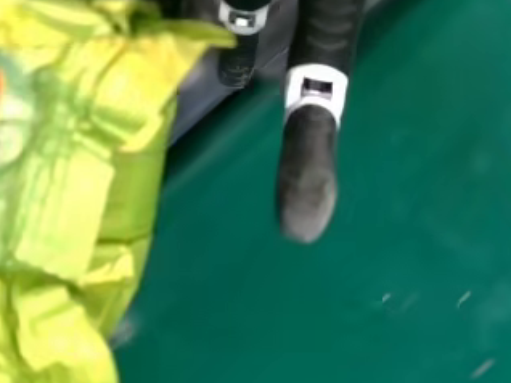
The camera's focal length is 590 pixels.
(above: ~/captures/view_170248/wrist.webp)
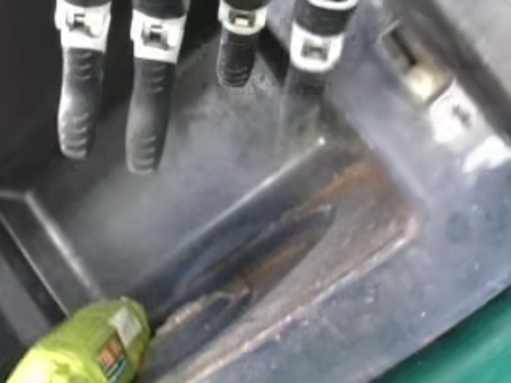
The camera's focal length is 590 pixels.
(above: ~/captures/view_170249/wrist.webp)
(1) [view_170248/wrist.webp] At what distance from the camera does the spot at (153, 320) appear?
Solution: Around 203 millimeters.
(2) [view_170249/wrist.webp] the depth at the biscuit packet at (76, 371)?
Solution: Around 278 millimeters.
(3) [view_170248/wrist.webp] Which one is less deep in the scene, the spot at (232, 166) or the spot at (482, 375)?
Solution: The spot at (482, 375).
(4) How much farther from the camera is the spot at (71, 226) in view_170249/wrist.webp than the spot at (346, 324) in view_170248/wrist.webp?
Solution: 400 millimeters.
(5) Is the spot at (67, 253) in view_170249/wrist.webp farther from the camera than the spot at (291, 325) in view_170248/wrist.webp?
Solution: Yes.
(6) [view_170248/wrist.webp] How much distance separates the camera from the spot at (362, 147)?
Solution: Around 193 millimeters.
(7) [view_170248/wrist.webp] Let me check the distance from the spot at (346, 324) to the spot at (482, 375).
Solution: Around 42 millimeters.
